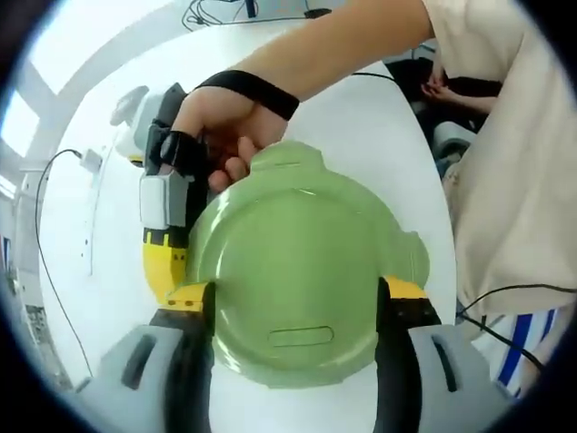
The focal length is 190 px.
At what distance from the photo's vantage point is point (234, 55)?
0.913 ft

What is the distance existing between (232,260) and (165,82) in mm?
420

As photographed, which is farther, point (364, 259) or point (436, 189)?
point (436, 189)

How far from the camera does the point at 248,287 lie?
0.12 metres

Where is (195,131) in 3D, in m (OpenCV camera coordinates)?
(-0.064, -0.058, 0.112)

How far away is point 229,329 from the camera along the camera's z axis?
0.11 meters

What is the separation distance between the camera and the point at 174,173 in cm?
10.0

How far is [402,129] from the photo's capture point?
22.3cm

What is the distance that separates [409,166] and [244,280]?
0.23 metres

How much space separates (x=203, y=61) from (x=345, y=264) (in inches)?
17.98

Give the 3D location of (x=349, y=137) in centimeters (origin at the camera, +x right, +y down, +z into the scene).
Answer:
(7.7, -10.0, 22.1)

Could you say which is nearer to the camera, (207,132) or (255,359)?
(255,359)

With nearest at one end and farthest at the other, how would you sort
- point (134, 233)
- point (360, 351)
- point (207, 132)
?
point (360, 351) → point (207, 132) → point (134, 233)

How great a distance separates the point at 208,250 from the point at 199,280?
2.3 cm

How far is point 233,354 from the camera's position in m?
0.11

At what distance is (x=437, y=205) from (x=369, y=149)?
0.12 metres

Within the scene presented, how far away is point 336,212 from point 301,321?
0.249 ft

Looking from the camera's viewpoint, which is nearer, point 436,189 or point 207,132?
point 207,132

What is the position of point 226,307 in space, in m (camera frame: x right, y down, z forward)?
(-0.042, 0.062, 0.116)

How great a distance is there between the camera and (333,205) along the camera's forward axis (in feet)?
0.41

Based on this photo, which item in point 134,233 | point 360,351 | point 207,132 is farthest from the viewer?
point 134,233

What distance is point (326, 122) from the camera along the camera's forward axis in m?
0.23

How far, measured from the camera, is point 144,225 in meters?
0.10
